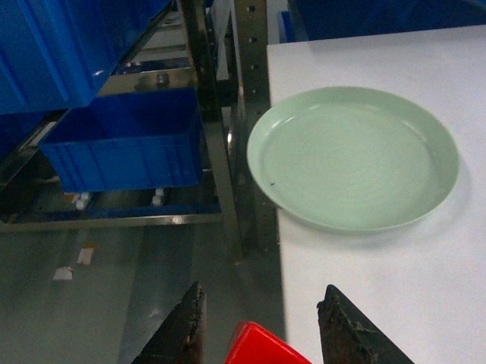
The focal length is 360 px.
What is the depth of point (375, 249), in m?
0.304
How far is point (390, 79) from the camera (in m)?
0.444
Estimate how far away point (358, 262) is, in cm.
29.8
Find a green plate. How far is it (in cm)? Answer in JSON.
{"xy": [352, 157], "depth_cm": 36.3}
